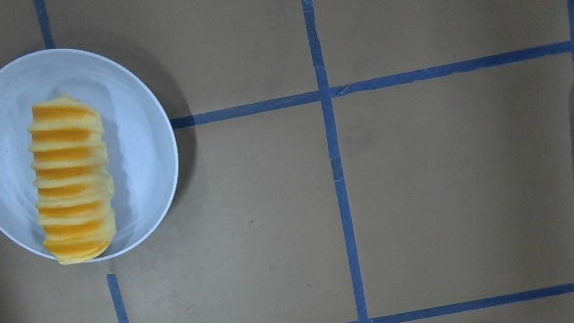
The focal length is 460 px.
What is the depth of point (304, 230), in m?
0.463
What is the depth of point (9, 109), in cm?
43.9
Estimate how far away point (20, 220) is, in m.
0.451
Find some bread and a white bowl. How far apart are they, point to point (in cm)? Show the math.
Bread: pixel (75, 185), depth ≈ 41.3 cm
White bowl: pixel (140, 136), depth ≈ 44.9 cm
Difference in the image plane ≈ 6.6 cm
Depth difference = 44.9 − 41.3 = 3.6 cm
Distance = √(difference in the image plane² + depth difference²) = √(6.6² + 3.6²) = 7.5 cm
